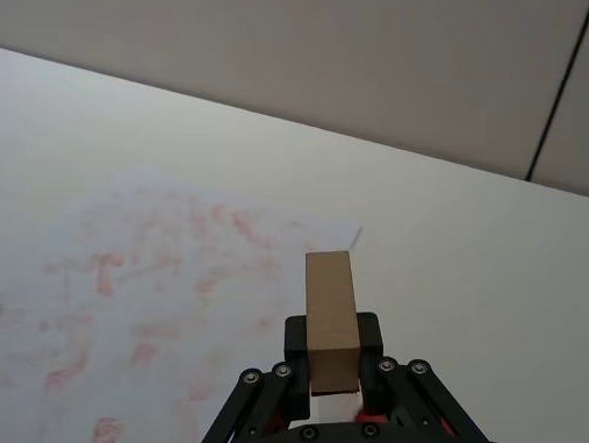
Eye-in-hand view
Between the stamp @ (333, 307) and point (188, 185), the lens is nearest to the stamp @ (333, 307).
In camera coordinates, point (225, 163) has a depth of 40.5 cm.
A string stretched from the stamp @ (333, 307) to point (280, 138) would measure 31.1 cm.
The camera is separated from point (280, 138) by 45.0 cm.
